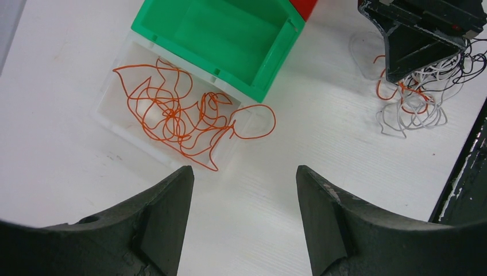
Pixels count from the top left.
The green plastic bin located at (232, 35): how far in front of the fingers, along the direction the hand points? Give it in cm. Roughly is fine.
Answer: About 26 cm.
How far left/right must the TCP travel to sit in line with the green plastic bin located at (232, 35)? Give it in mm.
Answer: Left 18 mm.
